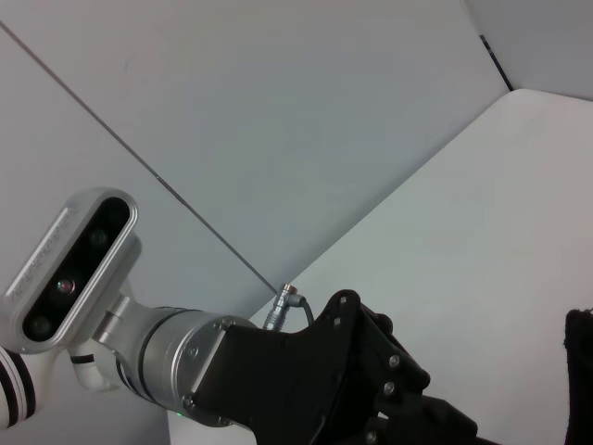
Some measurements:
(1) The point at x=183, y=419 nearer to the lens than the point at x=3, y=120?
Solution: no
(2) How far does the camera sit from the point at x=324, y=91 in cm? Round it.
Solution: 66
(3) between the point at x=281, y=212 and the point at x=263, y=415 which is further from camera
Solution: point at x=281, y=212
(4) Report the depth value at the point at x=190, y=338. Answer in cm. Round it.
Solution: 22
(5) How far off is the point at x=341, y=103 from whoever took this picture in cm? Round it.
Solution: 67
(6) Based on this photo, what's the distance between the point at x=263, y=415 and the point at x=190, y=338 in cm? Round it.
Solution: 5
